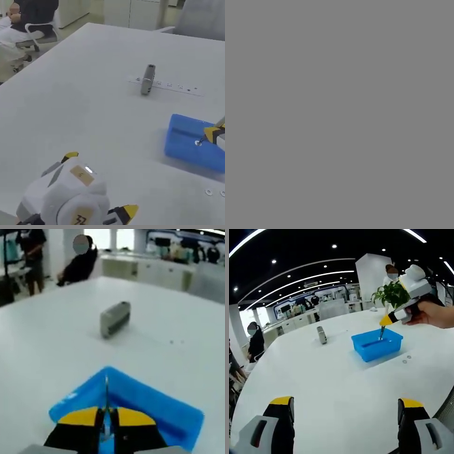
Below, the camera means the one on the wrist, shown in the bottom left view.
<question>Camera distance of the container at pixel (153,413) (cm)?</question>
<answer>It's roughly 22.8 centimeters from the lens.</answer>
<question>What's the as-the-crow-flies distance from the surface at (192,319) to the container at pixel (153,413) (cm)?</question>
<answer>Approximately 43.9 centimeters.</answer>
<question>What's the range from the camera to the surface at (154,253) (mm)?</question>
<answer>4794 millimeters, roughly.</answer>
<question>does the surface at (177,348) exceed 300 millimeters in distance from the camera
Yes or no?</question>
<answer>yes</answer>
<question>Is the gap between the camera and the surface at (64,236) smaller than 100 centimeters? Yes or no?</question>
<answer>no</answer>
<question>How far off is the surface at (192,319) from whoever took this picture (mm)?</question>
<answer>That's 547 millimeters.</answer>
